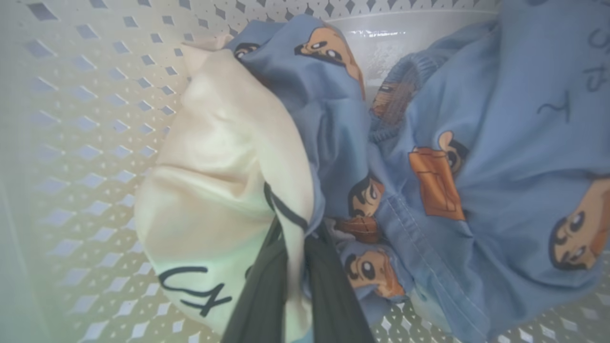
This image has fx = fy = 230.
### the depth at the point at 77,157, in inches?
4.0 inches.

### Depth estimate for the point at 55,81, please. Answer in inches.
3.3 inches.

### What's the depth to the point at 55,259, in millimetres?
91 millimetres.

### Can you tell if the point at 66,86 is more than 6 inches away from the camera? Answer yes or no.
No.

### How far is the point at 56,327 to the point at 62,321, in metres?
0.003 metres.

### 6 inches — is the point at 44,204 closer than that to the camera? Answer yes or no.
Yes.

